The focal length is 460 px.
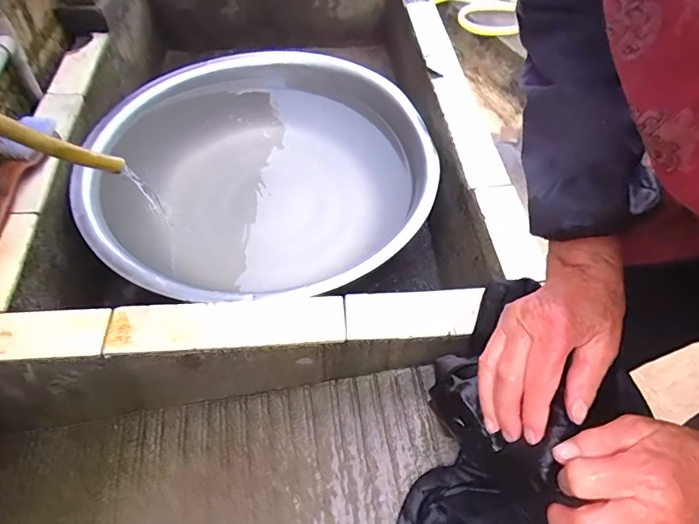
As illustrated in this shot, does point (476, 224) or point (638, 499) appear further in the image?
point (476, 224)

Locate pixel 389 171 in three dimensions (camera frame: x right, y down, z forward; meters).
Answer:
(0.067, -0.151, 0.767)

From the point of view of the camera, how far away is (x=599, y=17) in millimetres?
322

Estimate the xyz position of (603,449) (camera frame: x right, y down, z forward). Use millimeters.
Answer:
(165, 121, 296)

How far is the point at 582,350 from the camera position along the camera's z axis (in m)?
0.323

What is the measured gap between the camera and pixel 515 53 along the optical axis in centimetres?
184.2

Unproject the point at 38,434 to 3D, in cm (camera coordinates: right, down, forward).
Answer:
(-36.7, 20.4, 54.0)

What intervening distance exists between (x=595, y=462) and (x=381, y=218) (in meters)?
0.509

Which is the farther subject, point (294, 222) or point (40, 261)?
point (294, 222)

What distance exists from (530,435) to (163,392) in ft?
1.235

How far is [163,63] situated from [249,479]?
3.338 ft

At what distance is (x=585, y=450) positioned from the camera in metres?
0.298

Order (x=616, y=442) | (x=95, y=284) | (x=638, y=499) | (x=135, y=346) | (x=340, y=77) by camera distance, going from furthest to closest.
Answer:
(x=340, y=77) > (x=95, y=284) > (x=135, y=346) > (x=616, y=442) > (x=638, y=499)

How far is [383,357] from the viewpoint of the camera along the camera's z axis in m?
0.484

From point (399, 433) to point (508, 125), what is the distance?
1.536 m

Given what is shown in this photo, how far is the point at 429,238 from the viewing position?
741mm

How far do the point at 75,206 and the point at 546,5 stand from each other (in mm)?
577

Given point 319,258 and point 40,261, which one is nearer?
point 40,261

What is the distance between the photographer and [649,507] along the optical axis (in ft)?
0.876

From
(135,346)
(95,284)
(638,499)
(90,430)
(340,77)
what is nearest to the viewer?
(638,499)

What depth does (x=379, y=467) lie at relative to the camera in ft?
1.482

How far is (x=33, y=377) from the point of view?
1.508 ft

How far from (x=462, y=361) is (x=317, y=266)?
344mm
